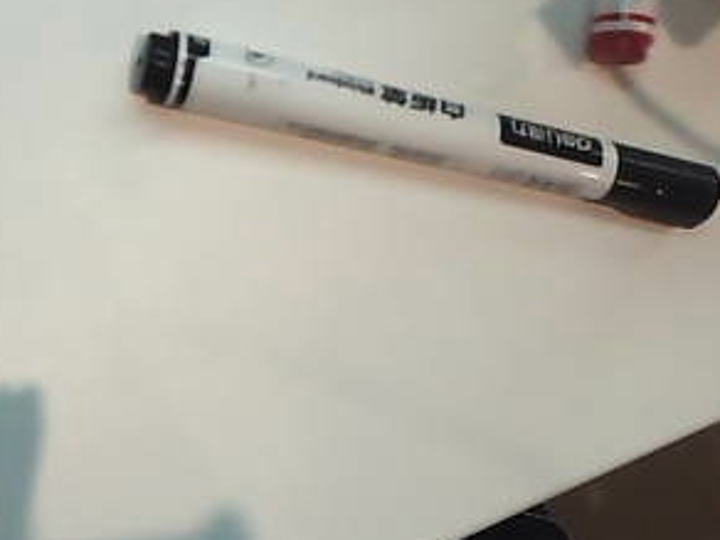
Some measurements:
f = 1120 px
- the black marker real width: 0.015 meters
